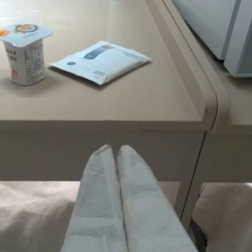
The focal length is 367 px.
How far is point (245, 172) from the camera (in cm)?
49.4
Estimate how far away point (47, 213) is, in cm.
71.8
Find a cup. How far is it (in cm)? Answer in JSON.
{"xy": [23, 53], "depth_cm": 45.2}
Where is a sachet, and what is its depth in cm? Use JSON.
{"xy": [100, 62], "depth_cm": 52.6}
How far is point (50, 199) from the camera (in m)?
0.725
